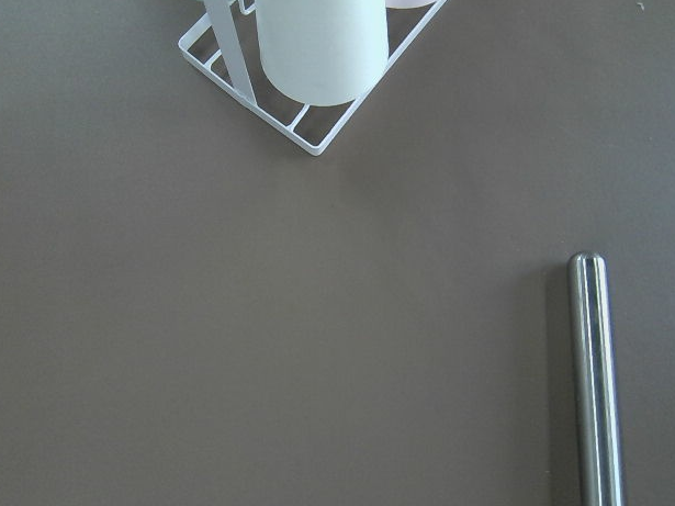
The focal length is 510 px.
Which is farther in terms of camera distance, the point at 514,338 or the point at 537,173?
the point at 537,173

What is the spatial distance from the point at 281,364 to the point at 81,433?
0.138m

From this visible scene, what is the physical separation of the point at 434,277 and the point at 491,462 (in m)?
0.129

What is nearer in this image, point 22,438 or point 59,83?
point 22,438

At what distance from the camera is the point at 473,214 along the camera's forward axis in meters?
0.371

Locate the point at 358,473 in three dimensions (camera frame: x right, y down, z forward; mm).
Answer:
(14, 145, 335)

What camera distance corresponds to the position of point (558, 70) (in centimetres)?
39.4

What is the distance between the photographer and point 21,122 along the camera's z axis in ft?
1.232

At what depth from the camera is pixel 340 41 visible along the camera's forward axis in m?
0.252

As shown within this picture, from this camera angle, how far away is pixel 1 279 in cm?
35.3

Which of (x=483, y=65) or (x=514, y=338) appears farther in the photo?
(x=483, y=65)

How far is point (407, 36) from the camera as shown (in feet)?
1.271

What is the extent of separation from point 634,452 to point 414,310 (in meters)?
0.175

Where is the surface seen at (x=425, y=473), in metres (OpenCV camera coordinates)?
(0.058, 0.145, 0.336)

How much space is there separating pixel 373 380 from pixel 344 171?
0.492 ft

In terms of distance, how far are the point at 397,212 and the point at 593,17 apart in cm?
22.6

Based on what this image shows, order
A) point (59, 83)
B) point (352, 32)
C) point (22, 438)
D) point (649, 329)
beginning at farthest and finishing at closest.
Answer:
1. point (59, 83)
2. point (649, 329)
3. point (22, 438)
4. point (352, 32)

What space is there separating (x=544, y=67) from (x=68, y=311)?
393 mm

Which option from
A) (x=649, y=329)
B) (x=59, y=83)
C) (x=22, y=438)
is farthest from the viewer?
(x=59, y=83)

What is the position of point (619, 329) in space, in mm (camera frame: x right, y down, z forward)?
(198, 54, 357)

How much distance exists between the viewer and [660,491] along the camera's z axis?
337 millimetres

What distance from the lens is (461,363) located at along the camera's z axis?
0.350 metres

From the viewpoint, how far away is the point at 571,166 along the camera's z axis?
379mm
